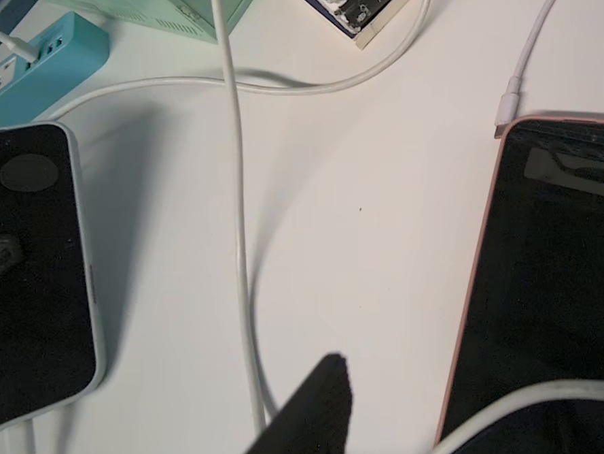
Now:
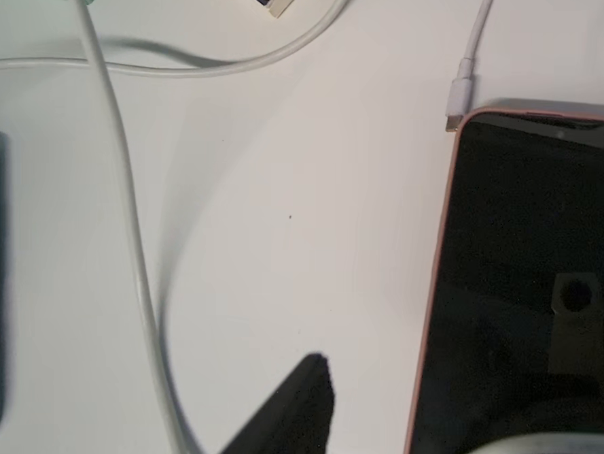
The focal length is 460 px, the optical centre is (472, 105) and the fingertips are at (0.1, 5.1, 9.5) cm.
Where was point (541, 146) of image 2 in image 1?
[576, 149]
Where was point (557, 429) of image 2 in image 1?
[575, 377]
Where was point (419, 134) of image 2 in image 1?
[469, 146]
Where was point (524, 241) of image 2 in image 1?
[557, 229]
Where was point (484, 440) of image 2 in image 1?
[510, 389]
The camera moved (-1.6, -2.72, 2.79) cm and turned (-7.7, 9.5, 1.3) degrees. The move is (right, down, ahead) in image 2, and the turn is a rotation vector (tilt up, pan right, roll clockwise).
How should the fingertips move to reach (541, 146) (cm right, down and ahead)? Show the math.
Match in image 1: (576, 149)
Lens distortion: small
Corrected for the turn = (576, 149) rotated by (7.7, -9.5, -1.3) degrees = (498, 85)
Parallax in y = 85 - 146 = -61 px
Pixels from centre = 85 - 105 = -20 px
Depth = (focal length * move down - pixels from centre * move ahead) / parallax = (460 * (-2.72) - (-20) * 2.79) / (-61) = (-1251.2 - (-55.8)) / (-61) = -1195.4 / (-61) = 19.6 cm
Right of the camera = (x - centre x) * depth / focal length = (541 - 472) * 19.6 / 460 = 2.9 cm
Down from the camera = (y - centre y) * depth / focal length = (146 - 105) * 19.6 / 460 = 1.7 cm
Offset = (right, down, depth) - fingertips = (2.9, 1.7, 19.6) - (0.1, 5.1, 9.5) = (2.8, -3.4, 10.1) cm
Between the fingers? no
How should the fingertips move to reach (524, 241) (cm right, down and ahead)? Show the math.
Match in image 1: (557, 229)
Lens distortion: small
Corrected for the turn = (557, 229) rotated by (7.7, -9.5, -1.3) degrees = (480, 162)
Parallax in y = 162 - 241 = -79 px
Pixels from centre = 162 - 105 = 57 px
Depth = (focal length * move down - pixels from centre * move ahead) / parallax = (460 * (-2.72) - 57 * 2.79) / (-79) = (-1251.2 - 159.03) / (-79) = -1410.23 / (-79) = 17.9 cm
Right of the camera ~ 2.0 cm
Down from the camera ~ 4.9 cm
Offset = (right, down, depth) - fingertips = (2.0, 4.9, 17.9) - (0.1, 5.1, 9.5) = (1.9, -0.2, 8.4) cm
Between the fingers? no
